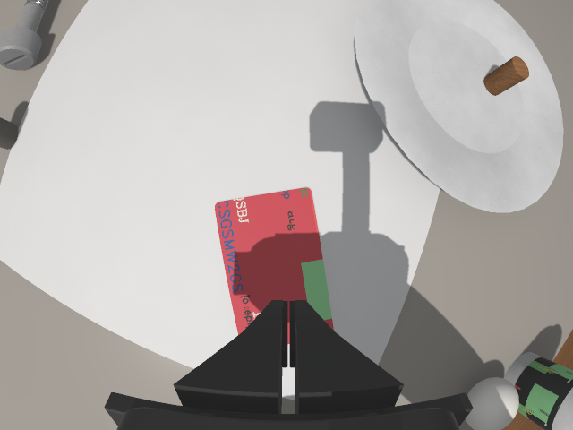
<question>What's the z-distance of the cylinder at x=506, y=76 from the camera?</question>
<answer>5.8 in</answer>
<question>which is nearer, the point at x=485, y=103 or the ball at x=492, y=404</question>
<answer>the ball at x=492, y=404</answer>
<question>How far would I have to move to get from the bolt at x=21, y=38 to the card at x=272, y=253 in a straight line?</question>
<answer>9.4 in</answer>
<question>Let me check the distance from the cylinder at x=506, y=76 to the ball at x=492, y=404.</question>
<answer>8.6 in</answer>
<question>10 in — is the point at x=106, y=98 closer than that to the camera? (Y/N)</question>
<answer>Y</answer>
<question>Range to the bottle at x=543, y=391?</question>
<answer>5.0 in</answer>
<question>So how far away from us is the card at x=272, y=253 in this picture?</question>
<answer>6.3 in</answer>
